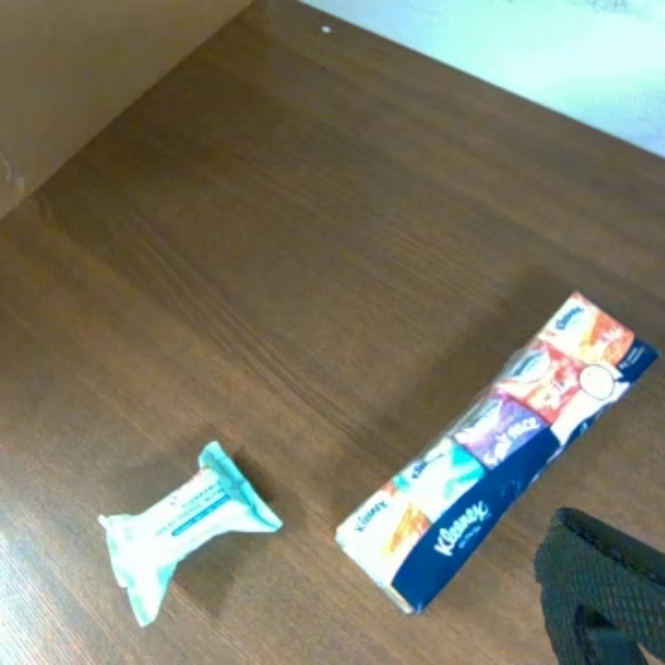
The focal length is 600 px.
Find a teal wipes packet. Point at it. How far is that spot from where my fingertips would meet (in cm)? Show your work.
Where the fingertips would meet: pixel (242, 546), depth ~ 9.5 cm
Teal wipes packet: pixel (213, 507), depth ~ 43.7 cm
Forward = object depth - fingertip depth = 43.7 - 9.5 = 34.2 cm
Right of the fingertips ~ -2.5 cm
Down from the fingertips ~ 9.2 cm
Distance = sqrt(forward**2 + right**2 + down**2) = sqrt(34.2**2 + (-2.5)**2 + 9.2**2) = 35.5 cm
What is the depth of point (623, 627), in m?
0.081
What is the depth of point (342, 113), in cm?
65.8
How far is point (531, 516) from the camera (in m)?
0.452
